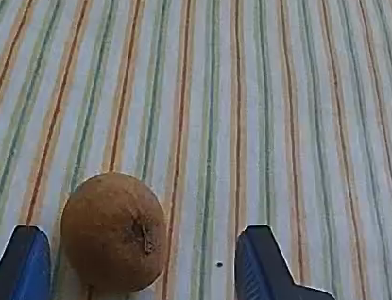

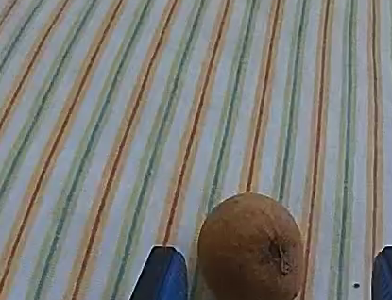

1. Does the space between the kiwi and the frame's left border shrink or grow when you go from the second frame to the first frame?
shrink
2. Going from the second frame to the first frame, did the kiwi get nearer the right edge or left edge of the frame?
left edge
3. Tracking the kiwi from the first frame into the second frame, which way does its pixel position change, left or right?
right
